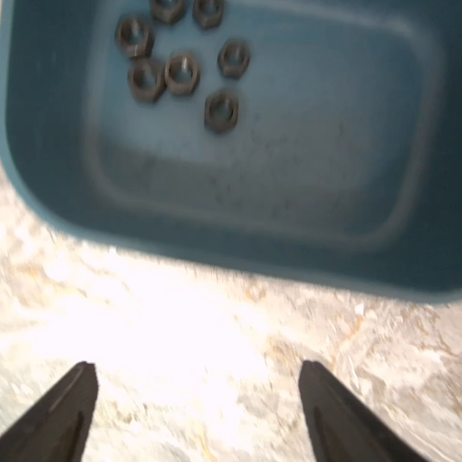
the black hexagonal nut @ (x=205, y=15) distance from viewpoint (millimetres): 166
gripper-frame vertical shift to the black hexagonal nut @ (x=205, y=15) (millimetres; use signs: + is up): +128
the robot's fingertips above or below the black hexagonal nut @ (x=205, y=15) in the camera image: below
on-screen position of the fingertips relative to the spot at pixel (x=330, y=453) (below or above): above
